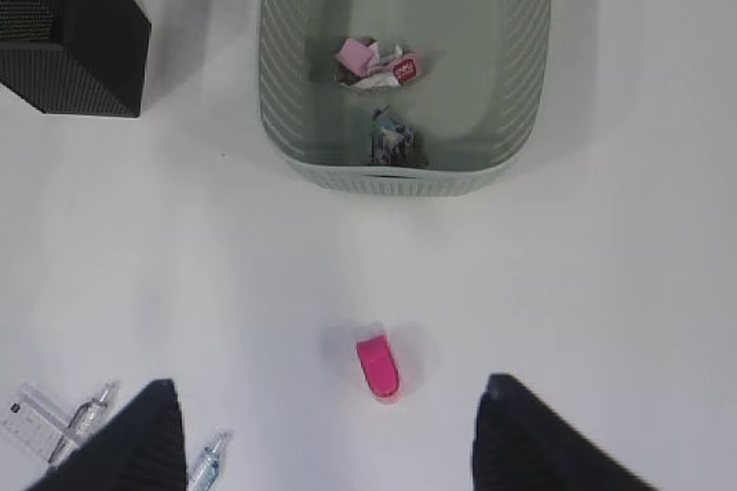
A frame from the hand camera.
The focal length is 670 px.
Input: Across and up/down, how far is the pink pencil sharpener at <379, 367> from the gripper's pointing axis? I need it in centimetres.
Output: Move 3.6 centimetres to the right and 14.7 centimetres down.
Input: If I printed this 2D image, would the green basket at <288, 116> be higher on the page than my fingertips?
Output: Yep.
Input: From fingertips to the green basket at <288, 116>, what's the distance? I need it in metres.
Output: It measures 0.327 metres.
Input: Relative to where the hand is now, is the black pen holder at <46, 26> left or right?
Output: Left!
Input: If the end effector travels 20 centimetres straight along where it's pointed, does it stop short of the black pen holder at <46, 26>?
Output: Yep.
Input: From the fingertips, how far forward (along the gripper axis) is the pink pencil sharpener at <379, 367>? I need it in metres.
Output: About 0.225 metres, forward only.
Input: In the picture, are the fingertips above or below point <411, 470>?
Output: The fingertips appear above point <411, 470> in the picture.
